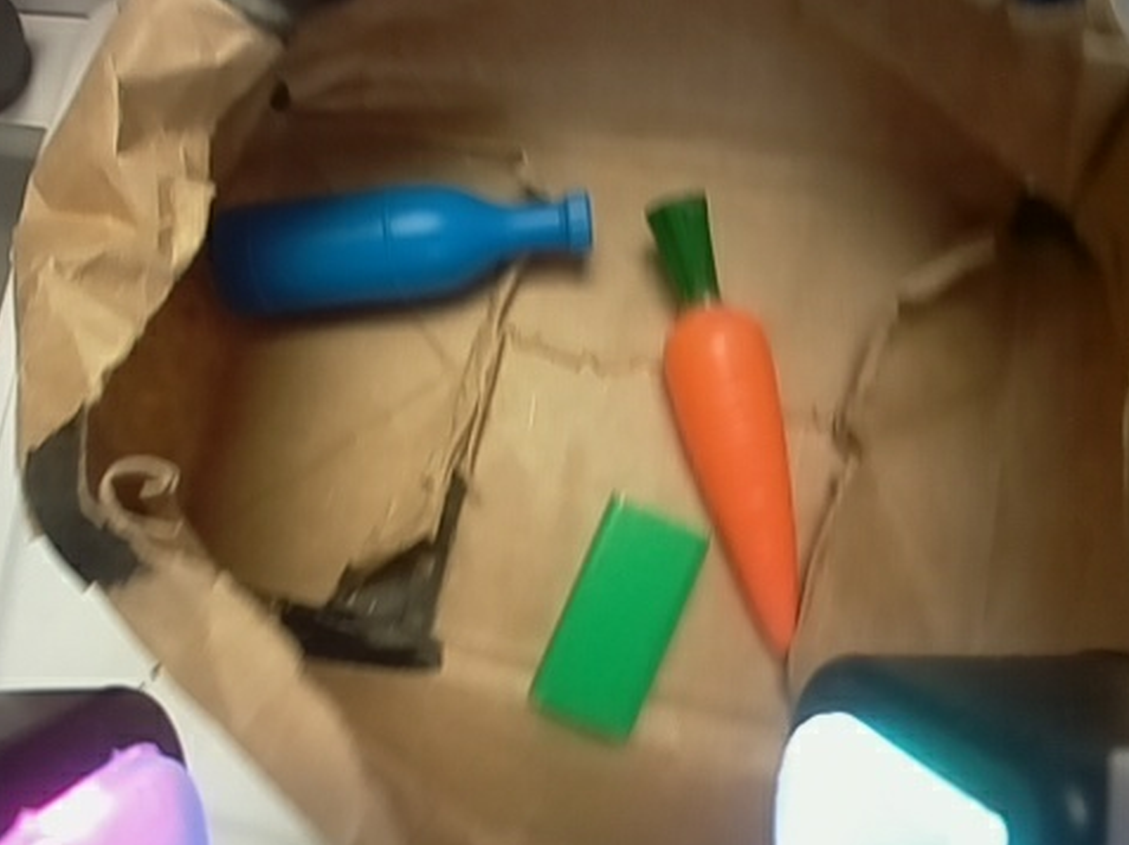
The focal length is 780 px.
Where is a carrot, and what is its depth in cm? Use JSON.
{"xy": [720, 368], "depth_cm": 20.5}
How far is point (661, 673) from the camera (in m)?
0.22
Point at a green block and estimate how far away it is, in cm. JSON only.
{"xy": [642, 566], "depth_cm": 21.3}
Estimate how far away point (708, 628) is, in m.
0.22
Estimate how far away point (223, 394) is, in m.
0.25
